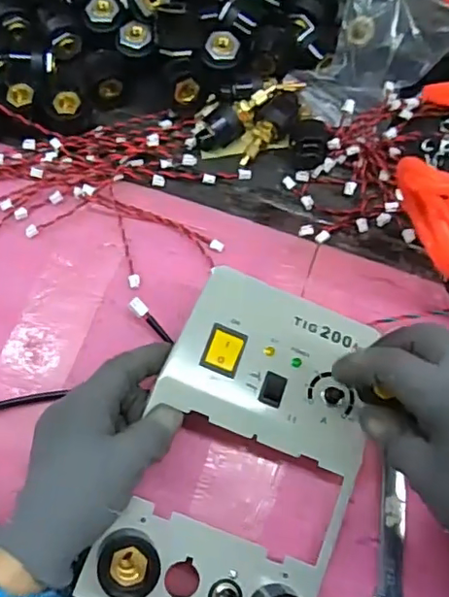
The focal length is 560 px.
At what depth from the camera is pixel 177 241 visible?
445mm

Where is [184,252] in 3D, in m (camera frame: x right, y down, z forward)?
(-0.033, -0.036, 0.443)

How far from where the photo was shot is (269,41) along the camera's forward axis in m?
0.494

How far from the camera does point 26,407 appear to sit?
1.317ft

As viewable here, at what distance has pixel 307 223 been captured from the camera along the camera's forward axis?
0.466 m

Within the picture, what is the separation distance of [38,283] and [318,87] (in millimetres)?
293

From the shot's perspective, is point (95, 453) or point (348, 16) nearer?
point (95, 453)

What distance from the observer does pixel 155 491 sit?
38.3 centimetres

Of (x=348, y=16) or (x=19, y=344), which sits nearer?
(x=19, y=344)

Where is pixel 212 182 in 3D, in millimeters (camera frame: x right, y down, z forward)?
(-12, -97, 473)

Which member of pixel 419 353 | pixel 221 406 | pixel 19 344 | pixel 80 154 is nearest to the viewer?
pixel 419 353

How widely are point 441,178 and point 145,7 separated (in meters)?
0.280

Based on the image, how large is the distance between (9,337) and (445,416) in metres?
0.301

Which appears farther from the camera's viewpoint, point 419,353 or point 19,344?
point 19,344

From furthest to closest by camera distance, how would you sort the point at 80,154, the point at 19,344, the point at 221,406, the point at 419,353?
1. the point at 80,154
2. the point at 19,344
3. the point at 221,406
4. the point at 419,353

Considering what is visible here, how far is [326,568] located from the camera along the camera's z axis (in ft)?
1.217

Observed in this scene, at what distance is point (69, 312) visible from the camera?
16.70 inches

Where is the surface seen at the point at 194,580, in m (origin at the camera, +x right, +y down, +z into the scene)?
(-0.020, 0.180, 0.348)

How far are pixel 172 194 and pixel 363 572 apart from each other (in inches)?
12.43

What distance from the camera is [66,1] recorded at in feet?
1.622

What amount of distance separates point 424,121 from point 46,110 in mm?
318

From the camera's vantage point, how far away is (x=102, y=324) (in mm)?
425

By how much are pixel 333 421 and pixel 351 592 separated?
11.4cm
